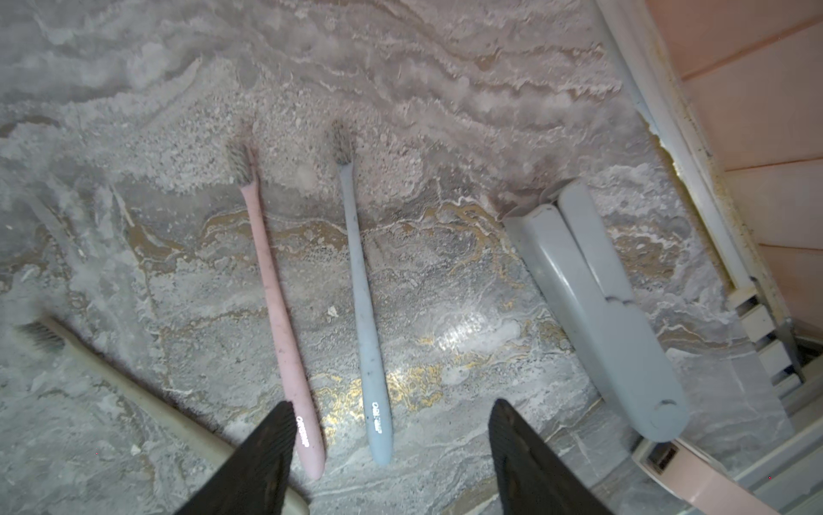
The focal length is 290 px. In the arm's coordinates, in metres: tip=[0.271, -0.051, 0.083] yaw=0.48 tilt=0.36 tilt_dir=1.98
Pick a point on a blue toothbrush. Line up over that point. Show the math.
Blue toothbrush: at (365, 302)
Where the gripper would land: (393, 330)
Offset right in the picture: about -0.016 m
Offset up in the picture: about 0.017 m
Picture right, in the arm's axes = (cos(yaw), sin(yaw)) = (cos(0.48), sin(0.48)) = (0.887, 0.462)
Picture up, in the arm's axes = (-sin(yaw), cos(yaw)) = (-0.462, 0.887)
Move = offset right * picture right + offset up * picture up = -0.016 * (0.887, 0.462) + 0.017 * (-0.462, 0.887) = (-0.022, 0.008) m
Target = tip + move = (0.271, -0.051) + (-0.022, 0.008) = (0.249, -0.043) m
Length of the move = sqrt((-0.022)^2 + 0.008^2) = 0.023 m
Lined up before moving (within 0.02 m)? 0.023 >= 0.02, so no
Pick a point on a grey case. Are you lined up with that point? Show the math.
Grey case: at (596, 302)
Where the gripper would land: (393, 330)
Offset right in the picture: about 0.107 m
Offset up in the picture: about 0.022 m
Picture right, in the arm's axes = (cos(yaw), sin(yaw)) = (cos(0.48), sin(0.48)) = (0.887, 0.462)
Picture up, in the arm's axes = (-sin(yaw), cos(yaw)) = (-0.462, 0.887)
Move = offset right * picture right + offset up * picture up = 0.107 * (0.887, 0.462) + 0.022 * (-0.462, 0.887) = (0.085, 0.069) m
Target = tip + move = (0.271, -0.051) + (0.085, 0.069) = (0.356, 0.018) m
Length of the move = sqrt(0.085^2 + 0.069^2) = 0.109 m
Lined up (within 0.02 m)? 0.109 >= 0.02, so no
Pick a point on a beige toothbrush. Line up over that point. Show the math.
Beige toothbrush: at (133, 392)
Where the gripper would land: (393, 330)
Offset right in the picture: about -0.147 m
Offset up in the picture: about -0.031 m
Picture right, in the arm's axes = (cos(yaw), sin(yaw)) = (cos(0.48), sin(0.48)) = (0.887, 0.462)
Picture up, in the arm's axes = (-sin(yaw), cos(yaw)) = (-0.462, 0.887)
Move = offset right * picture right + offset up * picture up = -0.147 * (0.887, 0.462) + (-0.031) * (-0.462, 0.887) = (-0.116, -0.095) m
Target = tip + move = (0.271, -0.051) + (-0.116, -0.095) = (0.155, -0.146) m
Length of the move = sqrt((-0.116)^2 + (-0.095)^2) = 0.150 m
Lined up before moving (within 0.02 m)? 0.150 >= 0.02, so no
